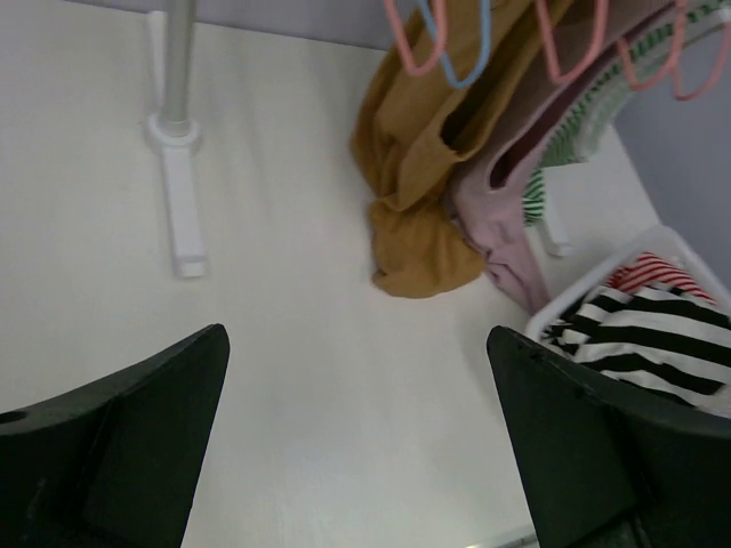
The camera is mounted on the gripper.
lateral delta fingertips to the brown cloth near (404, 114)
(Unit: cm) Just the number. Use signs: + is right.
4.2
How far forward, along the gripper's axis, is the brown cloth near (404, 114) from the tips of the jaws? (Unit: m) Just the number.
0.384
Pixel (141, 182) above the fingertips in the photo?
yes
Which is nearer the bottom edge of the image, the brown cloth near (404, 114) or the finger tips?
the finger tips
